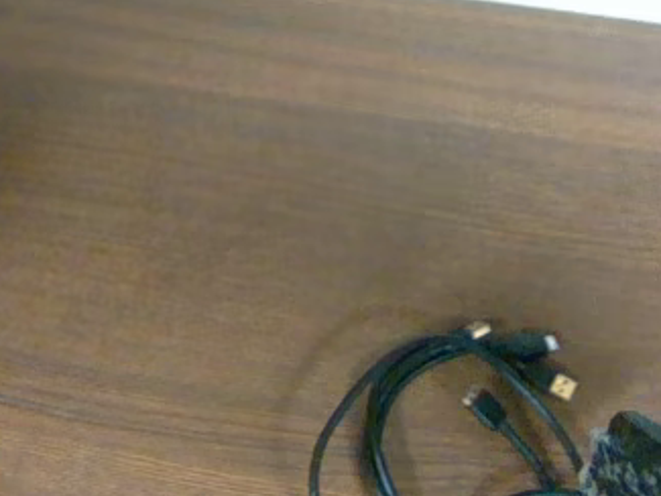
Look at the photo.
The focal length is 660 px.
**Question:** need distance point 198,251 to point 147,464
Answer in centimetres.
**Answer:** 14.4

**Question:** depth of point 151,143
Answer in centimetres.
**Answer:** 50.0

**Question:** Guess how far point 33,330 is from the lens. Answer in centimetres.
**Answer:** 42.6

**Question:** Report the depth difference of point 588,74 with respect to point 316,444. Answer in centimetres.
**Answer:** 15.4

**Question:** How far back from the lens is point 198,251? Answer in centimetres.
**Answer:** 46.0

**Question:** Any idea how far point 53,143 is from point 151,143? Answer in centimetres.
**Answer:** 7.5

